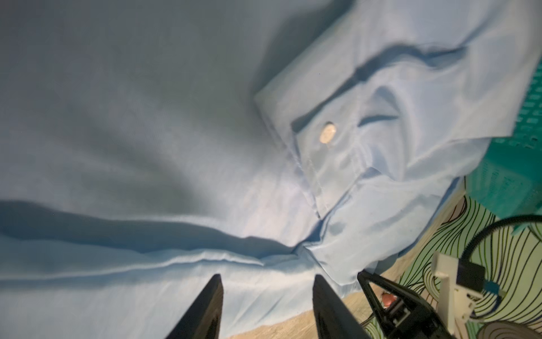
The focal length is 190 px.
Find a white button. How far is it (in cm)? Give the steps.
Position in the image: (328, 133)
Opposite edges: (323, 143), (332, 123)
Size in the image = √((332 − 323)² + (143 − 123)²) = 22 px
Real size ≈ 1.2 cm
Distance = focal length × real size ÷ size in the image = 190 × 1.2 ÷ 22 = 10.4 cm
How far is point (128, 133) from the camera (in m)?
0.077
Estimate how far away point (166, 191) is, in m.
0.096
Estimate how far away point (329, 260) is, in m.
0.215
